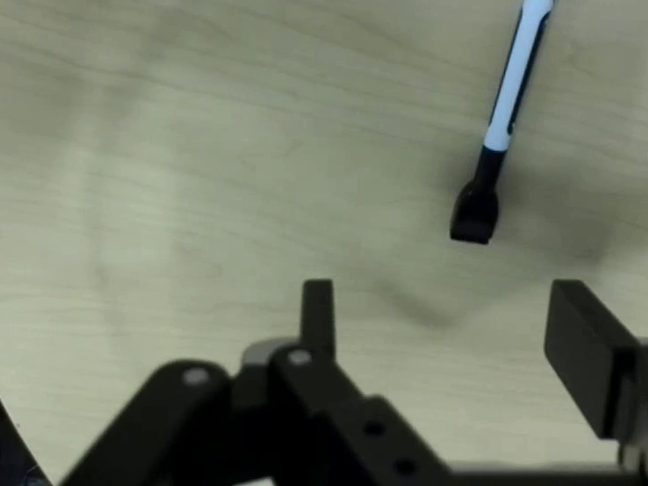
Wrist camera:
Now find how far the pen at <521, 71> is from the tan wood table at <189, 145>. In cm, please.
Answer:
~14.2 cm
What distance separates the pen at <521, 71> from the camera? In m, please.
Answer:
~0.257 m
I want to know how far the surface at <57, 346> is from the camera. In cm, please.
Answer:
~36.6 cm
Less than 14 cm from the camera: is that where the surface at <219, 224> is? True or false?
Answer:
False
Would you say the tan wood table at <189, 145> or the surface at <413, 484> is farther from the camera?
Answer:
The tan wood table at <189, 145>
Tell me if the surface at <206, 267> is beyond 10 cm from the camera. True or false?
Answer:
True
